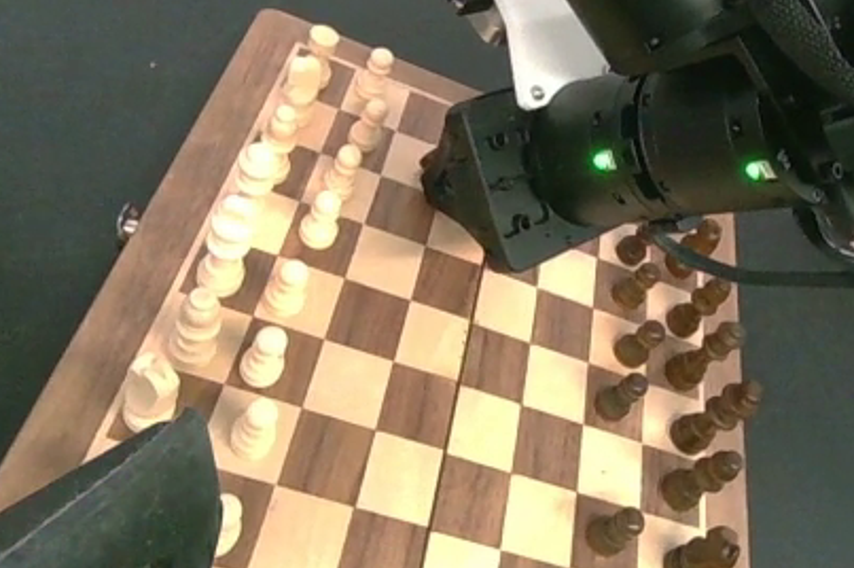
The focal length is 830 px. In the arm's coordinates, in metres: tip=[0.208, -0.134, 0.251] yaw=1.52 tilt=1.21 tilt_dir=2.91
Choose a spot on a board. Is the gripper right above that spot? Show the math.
Board: at (439, 431)
Where the gripper would land: below the picture
Error right in the picture ~ 0.053 m
Error up in the picture ~ 0.106 m
Picture right, in the arm's axes = (cos(yaw), sin(yaw)) = (cos(1.52), sin(1.52)) = (0.051, 0.999)
Picture up, in the arm's axes = (-sin(yaw), cos(yaw)) = (-0.999, 0.051)
Move = error right * picture right + error up * picture up = 0.053 * (0.051, 0.999) + 0.106 * (-0.999, 0.051) = (-0.103, 0.058) m
Goal = tip + move = (0.208, -0.134) + (-0.103, 0.058) = (0.105, -0.076) m
Length of the move = sqrt((-0.103)**2 + 0.058**2) = 0.118 m
Lined up (within 0.02 m)? 0.118 >= 0.02, so no
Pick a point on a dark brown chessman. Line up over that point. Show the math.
Dark brown chessman: at (632, 348)
Where the gripper would land: below the picture
Error right in the picture ~ 0.139 m
Error up in the picture ~ 0.160 m
Picture right, in the arm's axes = (cos(yaw), sin(yaw)) = (cos(1.52), sin(1.52)) = (0.051, 0.999)
Picture up, in the arm's axes = (-sin(yaw), cos(yaw)) = (-0.999, 0.051)
Move = error right * picture right + error up * picture up = 0.139 * (0.051, 0.999) + 0.160 * (-0.999, 0.051) = (-0.153, 0.147) m
Goal = tip + move = (0.208, -0.134) + (-0.153, 0.147) = (0.055, 0.013) m
Length of the move = sqrt((-0.153)**2 + 0.147**2) = 0.212 m
Lined up to begin with (within 0.02 m)? 0.212 >= 0.02, so no
